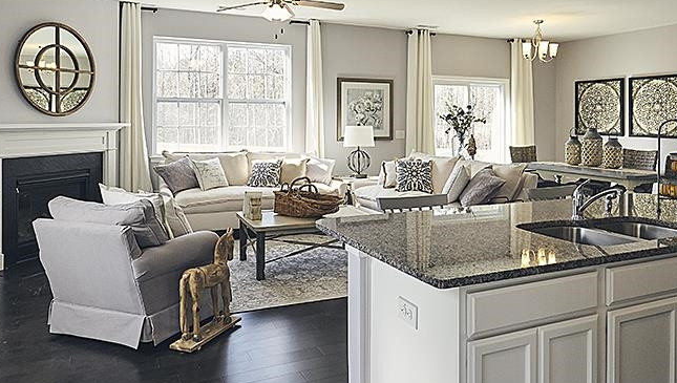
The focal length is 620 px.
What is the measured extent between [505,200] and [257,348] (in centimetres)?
331

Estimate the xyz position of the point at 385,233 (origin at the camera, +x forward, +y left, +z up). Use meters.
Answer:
(2.48, -0.19, -0.17)

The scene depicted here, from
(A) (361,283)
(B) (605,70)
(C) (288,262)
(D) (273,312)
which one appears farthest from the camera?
(B) (605,70)

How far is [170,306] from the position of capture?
378 cm

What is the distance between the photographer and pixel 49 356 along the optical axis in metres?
3.59

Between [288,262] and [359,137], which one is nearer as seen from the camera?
[288,262]

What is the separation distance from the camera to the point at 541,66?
32.8ft

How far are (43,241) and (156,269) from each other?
0.75m

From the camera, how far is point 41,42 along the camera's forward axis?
5.98 meters

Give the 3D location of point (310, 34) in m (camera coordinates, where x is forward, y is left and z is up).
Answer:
(8.07, 0.37, 2.07)

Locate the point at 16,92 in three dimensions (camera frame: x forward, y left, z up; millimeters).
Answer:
(5832, 3002, 925)

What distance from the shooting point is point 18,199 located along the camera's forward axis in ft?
18.9

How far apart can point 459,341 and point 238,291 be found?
3.23 metres

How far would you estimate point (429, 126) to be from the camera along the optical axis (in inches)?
350

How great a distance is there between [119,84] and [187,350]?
173 inches

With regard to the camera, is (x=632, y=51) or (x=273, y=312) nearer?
(x=273, y=312)

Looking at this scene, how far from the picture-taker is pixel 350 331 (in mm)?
2491

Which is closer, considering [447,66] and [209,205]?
[209,205]

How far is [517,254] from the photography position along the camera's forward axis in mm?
2087

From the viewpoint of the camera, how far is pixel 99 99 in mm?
6793

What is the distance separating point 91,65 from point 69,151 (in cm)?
97

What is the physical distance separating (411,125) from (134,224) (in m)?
5.83

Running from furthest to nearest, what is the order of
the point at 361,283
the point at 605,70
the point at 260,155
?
the point at 605,70, the point at 260,155, the point at 361,283
